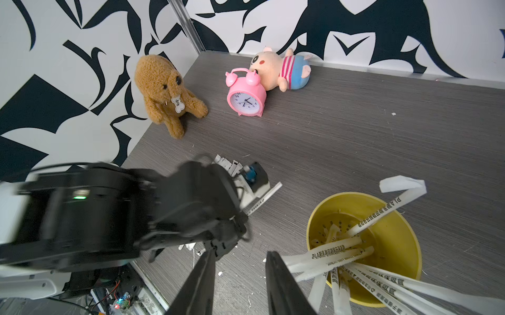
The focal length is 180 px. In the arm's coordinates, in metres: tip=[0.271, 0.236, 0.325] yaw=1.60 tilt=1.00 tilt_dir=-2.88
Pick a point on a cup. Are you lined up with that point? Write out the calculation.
Cup: pixel (404, 246)
Going straight down, the gripper lands at: (297, 262)
Offset right in the image ~ 0.138 m
Offset up in the image ~ 0.016 m
Image right, in the arm's axes = (cos(yaw), sin(yaw)) = (cos(1.60), sin(1.60)) = (-0.029, 1.000)
Image up, in the arm's axes = (-sin(yaw), cos(yaw)) = (-1.000, -0.029)
Move = offset right * image right + offset up * image up = 0.138 * (-0.029, 1.000) + 0.016 * (-1.000, -0.029) = (-0.020, 0.138) m
Target = tip + move = (0.271, 0.236) + (-0.020, 0.138) = (0.251, 0.374) m
Length of the move = sqrt((-0.020)**2 + 0.138**2) = 0.139 m
Lined up (within 0.02 m)? 0.139 >= 0.02, so no
